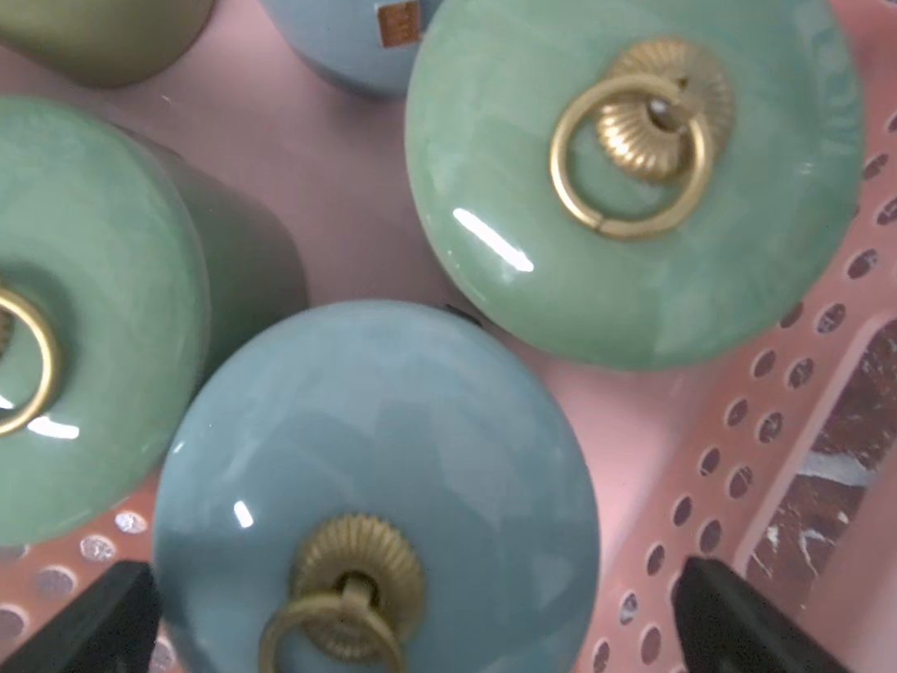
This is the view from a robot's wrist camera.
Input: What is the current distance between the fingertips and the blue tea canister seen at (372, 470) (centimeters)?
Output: 2.3 cm
